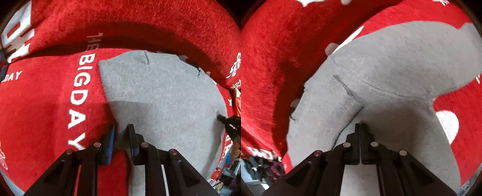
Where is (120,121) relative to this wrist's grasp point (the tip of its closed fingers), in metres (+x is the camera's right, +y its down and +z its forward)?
(0.000, -0.005, 0.004)

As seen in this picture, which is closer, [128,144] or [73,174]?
[73,174]

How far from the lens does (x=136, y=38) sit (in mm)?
172

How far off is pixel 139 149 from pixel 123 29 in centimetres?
20.0

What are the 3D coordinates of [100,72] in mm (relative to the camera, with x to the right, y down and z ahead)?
(-39, -55, 165)

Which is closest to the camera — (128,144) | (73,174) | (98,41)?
(73,174)

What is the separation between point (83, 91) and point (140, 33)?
16.8 cm

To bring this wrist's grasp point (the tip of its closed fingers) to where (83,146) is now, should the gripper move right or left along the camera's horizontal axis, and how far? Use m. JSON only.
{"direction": "left", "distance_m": 0.063}

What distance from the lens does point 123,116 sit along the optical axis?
13.8cm

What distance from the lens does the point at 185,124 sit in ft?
0.500

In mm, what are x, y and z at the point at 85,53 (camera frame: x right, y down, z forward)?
(-84, -116, 189)

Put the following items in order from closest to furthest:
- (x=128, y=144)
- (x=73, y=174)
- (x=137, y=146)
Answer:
(x=73, y=174), (x=137, y=146), (x=128, y=144)

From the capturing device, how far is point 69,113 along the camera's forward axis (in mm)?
152

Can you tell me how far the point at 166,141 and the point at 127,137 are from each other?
0.243 ft

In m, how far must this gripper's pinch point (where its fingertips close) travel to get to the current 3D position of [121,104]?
0.034

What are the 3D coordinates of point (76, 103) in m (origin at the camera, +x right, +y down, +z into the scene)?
(-0.080, 0.003, 0.157)

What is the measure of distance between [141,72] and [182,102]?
10.6cm

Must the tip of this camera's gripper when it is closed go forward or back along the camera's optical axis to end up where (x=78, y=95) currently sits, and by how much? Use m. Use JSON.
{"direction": "forward", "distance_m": 0.031}

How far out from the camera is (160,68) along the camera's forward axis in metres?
0.179

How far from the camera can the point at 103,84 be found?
6.24 inches

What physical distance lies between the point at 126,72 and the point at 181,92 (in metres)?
0.124

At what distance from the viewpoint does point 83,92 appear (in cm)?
16.3

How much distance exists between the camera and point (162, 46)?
190 mm

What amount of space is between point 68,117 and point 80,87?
6.2 centimetres

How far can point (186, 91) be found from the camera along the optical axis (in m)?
0.174

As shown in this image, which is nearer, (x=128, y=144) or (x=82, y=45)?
(x=128, y=144)

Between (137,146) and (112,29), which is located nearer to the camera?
(137,146)
